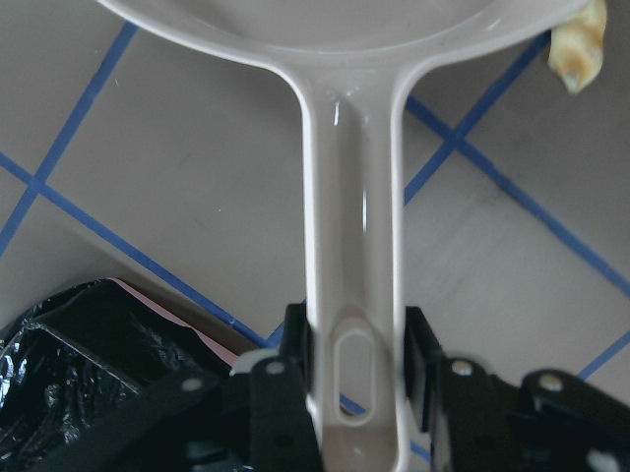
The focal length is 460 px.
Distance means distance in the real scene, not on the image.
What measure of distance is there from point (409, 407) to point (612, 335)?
32.4 cm

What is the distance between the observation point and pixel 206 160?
355mm

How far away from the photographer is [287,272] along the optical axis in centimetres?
37.6

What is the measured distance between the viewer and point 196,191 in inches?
14.22

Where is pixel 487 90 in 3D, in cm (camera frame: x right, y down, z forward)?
(12.6, -10.8, 34.0)

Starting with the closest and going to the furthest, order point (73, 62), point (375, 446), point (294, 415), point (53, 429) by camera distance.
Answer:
point (294, 415) < point (375, 446) < point (73, 62) < point (53, 429)

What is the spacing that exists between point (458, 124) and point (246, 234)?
186 millimetres

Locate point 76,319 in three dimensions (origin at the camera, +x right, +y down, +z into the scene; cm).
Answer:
(-19.0, 6.6, 35.5)

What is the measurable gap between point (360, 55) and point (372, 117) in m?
0.020

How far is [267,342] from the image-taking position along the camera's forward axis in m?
0.391

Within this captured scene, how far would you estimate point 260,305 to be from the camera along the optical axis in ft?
1.256

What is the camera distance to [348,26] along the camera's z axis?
0.605 ft

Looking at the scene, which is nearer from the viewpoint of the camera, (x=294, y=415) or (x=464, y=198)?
(x=294, y=415)

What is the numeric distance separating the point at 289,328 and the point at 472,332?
29.0cm

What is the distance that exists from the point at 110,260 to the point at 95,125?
10.9 cm

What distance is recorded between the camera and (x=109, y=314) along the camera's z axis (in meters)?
0.367

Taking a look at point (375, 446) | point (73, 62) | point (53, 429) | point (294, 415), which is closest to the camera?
point (294, 415)

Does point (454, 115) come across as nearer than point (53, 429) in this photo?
Yes

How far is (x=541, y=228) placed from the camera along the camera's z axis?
1.198 feet

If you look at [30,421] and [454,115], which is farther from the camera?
[30,421]

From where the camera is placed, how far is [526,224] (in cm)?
36.5

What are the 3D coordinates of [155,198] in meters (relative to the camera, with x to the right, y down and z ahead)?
(-0.131, -0.029, 0.363)

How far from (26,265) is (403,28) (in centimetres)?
36.0
